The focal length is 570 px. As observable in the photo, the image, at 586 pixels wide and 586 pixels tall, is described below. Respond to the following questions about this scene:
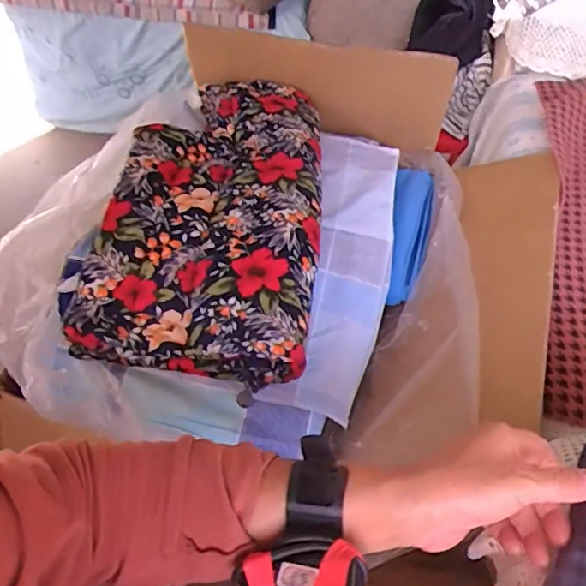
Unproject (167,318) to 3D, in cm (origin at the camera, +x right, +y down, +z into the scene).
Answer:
(-11.9, 2.4, 54.1)

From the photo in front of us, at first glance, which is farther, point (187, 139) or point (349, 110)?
point (349, 110)

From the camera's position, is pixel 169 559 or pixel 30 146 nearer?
pixel 169 559

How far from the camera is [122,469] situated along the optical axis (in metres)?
0.363

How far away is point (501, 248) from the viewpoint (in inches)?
26.38

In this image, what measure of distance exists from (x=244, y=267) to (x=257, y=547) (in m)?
0.275

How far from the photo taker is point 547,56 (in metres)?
0.939

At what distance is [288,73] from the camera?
79.6 centimetres

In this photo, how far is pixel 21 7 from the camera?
122.5cm

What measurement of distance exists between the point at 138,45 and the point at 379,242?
864 millimetres

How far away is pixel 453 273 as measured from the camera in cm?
67.3

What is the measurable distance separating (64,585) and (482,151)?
2.890ft

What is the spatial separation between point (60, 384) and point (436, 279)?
16.92 inches

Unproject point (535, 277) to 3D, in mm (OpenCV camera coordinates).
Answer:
(264, -17, 624)

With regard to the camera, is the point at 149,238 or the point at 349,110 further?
the point at 349,110

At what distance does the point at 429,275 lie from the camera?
0.692 metres

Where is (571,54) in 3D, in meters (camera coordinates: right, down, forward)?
(0.452, -0.388, 0.929)

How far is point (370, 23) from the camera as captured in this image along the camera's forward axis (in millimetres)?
1171

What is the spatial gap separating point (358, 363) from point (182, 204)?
0.250 m

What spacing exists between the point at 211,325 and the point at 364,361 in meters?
0.176

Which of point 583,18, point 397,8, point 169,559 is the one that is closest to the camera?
point 169,559

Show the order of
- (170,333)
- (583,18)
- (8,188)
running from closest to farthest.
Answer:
(170,333), (583,18), (8,188)

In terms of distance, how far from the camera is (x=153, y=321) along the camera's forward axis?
1.769 feet
